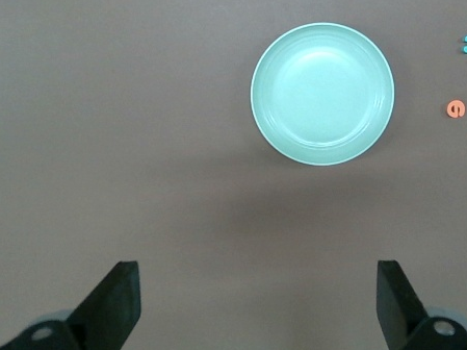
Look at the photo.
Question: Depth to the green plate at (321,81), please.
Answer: The depth is 57.3 cm.

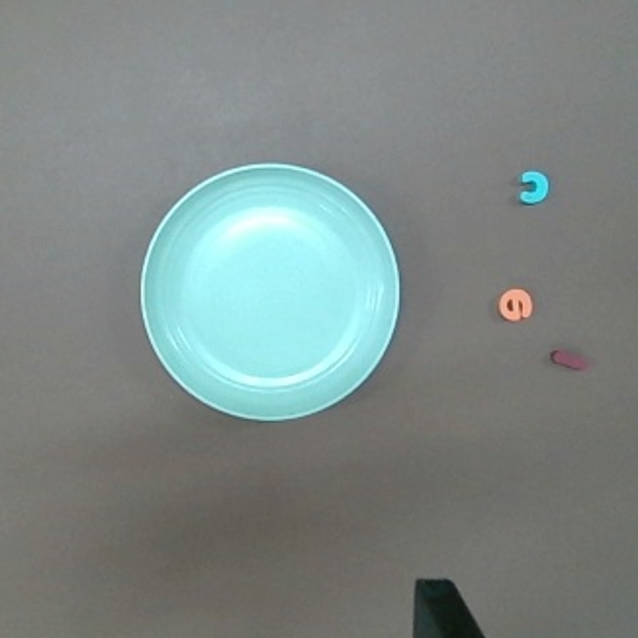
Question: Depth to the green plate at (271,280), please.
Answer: The depth is 59.9 cm.

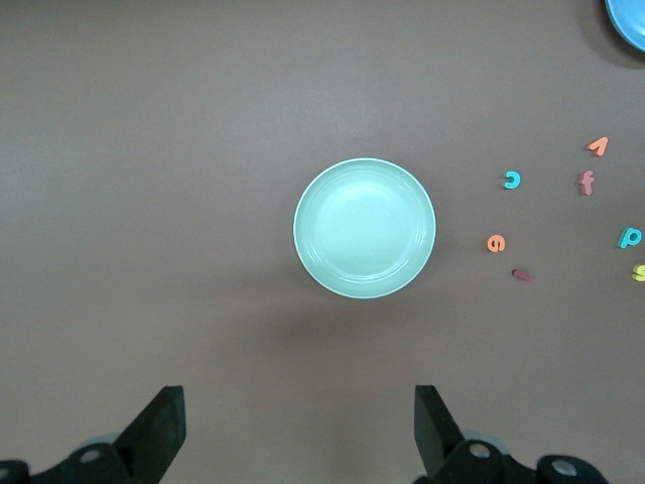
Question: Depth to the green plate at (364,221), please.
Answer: The depth is 56.2 cm.

